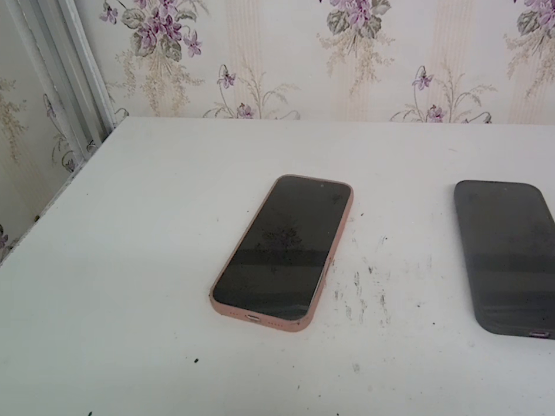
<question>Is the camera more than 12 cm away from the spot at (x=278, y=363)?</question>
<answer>Yes.</answer>
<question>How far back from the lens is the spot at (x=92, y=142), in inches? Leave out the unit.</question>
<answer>20.6</answer>
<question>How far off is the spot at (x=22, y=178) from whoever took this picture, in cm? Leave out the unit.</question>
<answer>44.3</answer>
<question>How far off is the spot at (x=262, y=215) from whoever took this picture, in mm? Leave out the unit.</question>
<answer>336</answer>
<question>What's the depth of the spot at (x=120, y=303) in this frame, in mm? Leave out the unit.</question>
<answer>294</answer>
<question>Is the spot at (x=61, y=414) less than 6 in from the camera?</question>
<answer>No.</answer>
